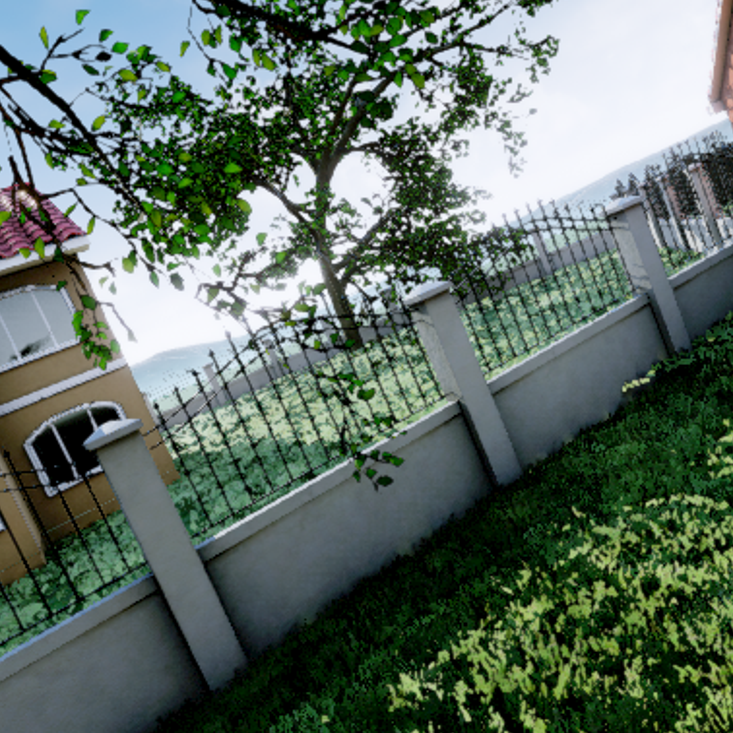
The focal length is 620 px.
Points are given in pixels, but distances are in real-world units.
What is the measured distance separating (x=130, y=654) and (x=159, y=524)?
1.13m

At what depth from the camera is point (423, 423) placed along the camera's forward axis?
6961 mm

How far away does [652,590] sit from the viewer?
13.9 ft

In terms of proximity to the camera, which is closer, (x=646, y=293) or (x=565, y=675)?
(x=565, y=675)

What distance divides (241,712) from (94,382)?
11627 millimetres

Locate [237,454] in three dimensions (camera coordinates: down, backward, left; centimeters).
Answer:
(214, -1506, 311)

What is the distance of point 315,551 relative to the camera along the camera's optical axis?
6.27 meters

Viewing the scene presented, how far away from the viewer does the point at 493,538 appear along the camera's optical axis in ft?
20.2

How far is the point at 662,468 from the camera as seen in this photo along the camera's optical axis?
6153mm

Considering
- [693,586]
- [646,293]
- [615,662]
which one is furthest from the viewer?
[646,293]

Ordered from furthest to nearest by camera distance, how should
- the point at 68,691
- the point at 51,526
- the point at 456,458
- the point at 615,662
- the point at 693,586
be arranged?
the point at 51,526, the point at 456,458, the point at 68,691, the point at 693,586, the point at 615,662

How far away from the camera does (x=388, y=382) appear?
16.9 m

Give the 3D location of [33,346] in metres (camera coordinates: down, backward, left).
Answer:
(-0.47, -14.37, 7.67)

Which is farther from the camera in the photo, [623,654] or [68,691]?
[68,691]

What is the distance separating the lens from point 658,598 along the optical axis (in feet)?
14.2

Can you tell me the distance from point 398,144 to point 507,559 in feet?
89.4

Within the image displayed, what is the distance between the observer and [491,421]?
286 inches

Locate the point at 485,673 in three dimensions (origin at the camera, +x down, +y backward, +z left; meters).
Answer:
(2.10, -4.26, -0.82)

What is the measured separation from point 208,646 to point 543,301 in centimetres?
1614

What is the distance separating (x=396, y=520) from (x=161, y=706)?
2784 millimetres

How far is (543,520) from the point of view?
6062 mm

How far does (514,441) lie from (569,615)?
3346 mm
